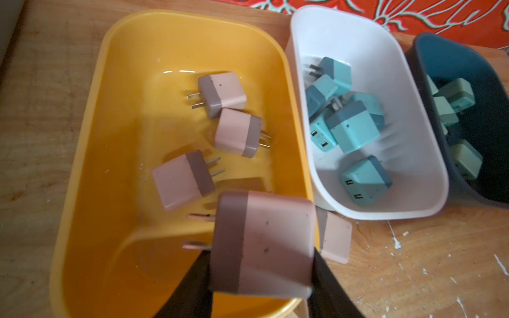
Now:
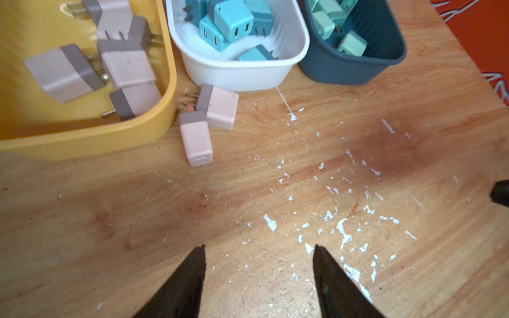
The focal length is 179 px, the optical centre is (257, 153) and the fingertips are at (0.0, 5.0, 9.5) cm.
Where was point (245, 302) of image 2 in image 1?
out of view
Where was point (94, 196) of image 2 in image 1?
out of view
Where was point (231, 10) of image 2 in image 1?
[359, 128]
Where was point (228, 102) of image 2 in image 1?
[343, 236]
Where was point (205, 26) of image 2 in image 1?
[318, 130]
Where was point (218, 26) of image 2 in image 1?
[336, 136]
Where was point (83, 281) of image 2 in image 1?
out of view
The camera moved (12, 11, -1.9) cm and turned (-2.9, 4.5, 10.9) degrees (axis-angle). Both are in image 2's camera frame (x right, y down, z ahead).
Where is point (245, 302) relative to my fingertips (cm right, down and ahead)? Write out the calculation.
In image 1: out of view, so can't triangulate
Estimated depth ≈ 17.6 cm
Right of the camera ≈ -1.2 cm
Down from the camera ≈ 13.8 cm
Offset = (right, down, depth) - fingertips = (-1.2, 13.8, 17.6) - (0.0, 5.0, 9.5) = (-1.2, 8.8, 8.1) cm
Between the fingers? no
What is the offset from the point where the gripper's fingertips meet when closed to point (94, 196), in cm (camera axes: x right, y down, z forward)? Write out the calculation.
In image 1: out of view, so can't triangulate
Estimated depth ≈ 17.4 cm
Right of the camera ≈ -15.9 cm
Down from the camera ≈ 3.9 cm
Offset = (right, down, depth) - fingertips = (-15.9, 3.9, 17.4) - (0.0, 5.0, 9.5) = (-15.9, -1.1, 7.9) cm
Between the fingers? no
